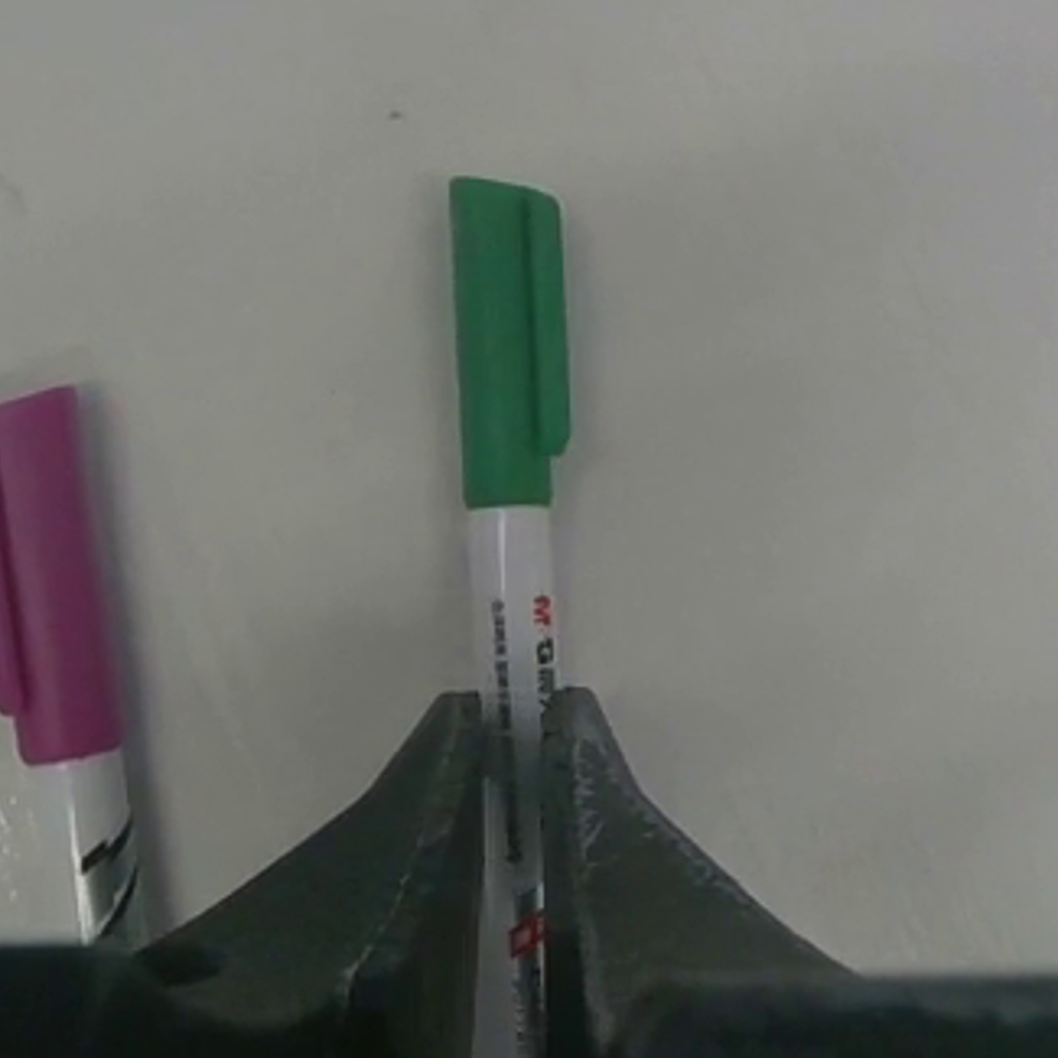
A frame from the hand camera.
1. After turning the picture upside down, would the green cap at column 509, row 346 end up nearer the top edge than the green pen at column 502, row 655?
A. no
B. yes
A
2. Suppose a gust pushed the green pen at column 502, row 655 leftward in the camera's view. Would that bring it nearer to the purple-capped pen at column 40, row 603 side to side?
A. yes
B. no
A
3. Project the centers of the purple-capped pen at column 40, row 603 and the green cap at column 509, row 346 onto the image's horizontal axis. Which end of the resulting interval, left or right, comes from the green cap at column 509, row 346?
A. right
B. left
A
